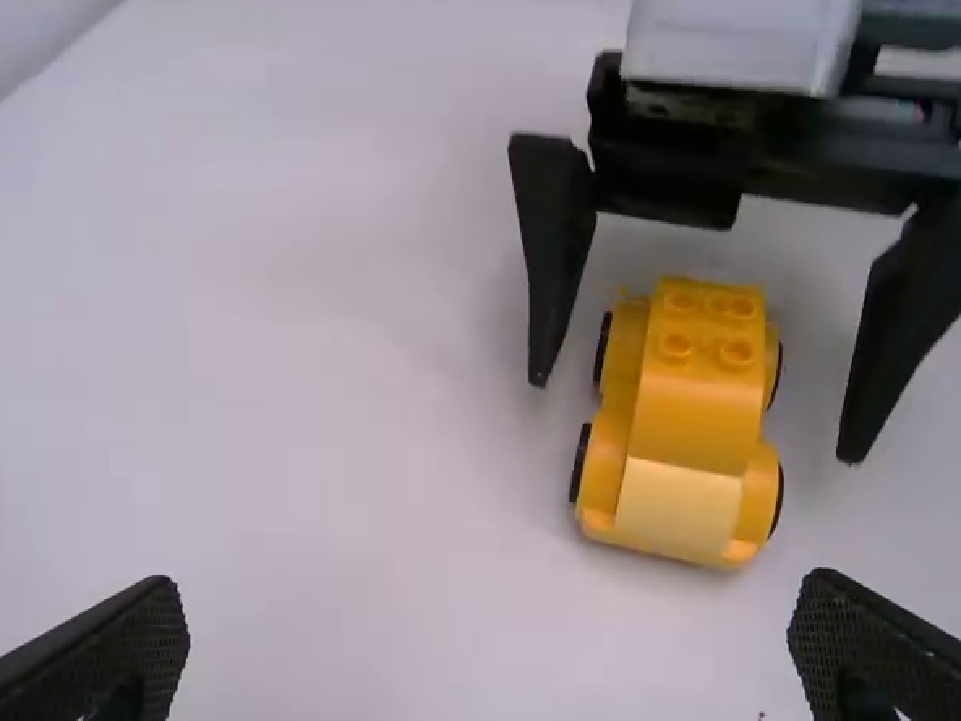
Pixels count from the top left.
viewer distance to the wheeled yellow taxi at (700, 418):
7in
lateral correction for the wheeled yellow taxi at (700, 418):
right
